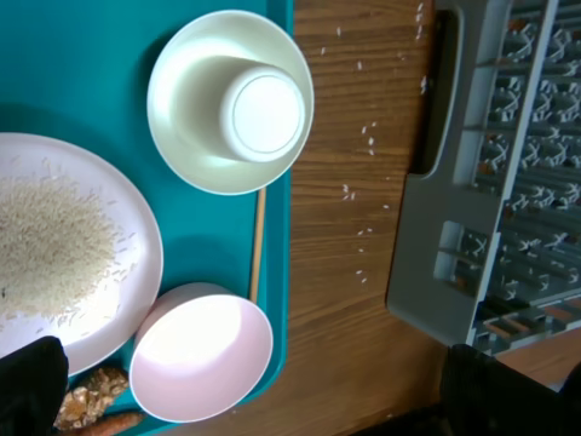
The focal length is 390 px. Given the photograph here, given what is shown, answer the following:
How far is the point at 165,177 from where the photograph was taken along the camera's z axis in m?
0.298

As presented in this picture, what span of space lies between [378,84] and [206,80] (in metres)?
0.192

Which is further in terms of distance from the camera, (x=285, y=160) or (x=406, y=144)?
(x=406, y=144)

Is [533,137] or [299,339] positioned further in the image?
[533,137]

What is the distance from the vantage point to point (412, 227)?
42.3 centimetres

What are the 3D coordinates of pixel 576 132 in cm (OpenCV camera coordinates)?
(33.3, -10.0, 48.8)

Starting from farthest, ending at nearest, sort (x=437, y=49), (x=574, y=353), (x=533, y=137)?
1. (x=574, y=353)
2. (x=533, y=137)
3. (x=437, y=49)

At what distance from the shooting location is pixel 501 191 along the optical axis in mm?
340

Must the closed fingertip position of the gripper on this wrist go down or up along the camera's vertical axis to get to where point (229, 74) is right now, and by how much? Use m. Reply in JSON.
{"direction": "up", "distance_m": 0.117}

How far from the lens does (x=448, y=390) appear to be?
0.097 m

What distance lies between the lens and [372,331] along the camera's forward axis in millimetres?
474

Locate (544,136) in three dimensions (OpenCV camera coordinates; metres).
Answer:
(0.285, -0.092, 0.468)

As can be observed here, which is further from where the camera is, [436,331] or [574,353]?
[574,353]

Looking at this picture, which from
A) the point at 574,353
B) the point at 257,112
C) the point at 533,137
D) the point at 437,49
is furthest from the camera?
the point at 574,353

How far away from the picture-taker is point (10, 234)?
24.6 centimetres

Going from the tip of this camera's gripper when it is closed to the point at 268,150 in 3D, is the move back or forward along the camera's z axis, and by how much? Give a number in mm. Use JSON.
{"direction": "forward", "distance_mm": 143}

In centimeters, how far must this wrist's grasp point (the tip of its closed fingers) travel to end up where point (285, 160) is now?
21.3

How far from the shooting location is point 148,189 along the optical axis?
29.4cm

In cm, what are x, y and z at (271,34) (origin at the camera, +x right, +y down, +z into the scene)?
(-1.3, -12.1, 25.9)

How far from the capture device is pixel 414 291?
16.91 inches

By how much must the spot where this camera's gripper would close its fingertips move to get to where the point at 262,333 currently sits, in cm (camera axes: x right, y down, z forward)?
(-1.6, 6.7, 24.7)

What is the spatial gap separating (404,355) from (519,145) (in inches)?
11.91

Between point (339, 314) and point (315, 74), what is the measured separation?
25.2cm

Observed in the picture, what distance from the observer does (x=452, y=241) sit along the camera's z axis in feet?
1.280

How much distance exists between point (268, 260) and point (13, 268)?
0.669 feet

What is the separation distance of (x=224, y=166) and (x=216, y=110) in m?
0.062

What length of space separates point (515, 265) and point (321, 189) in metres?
0.245
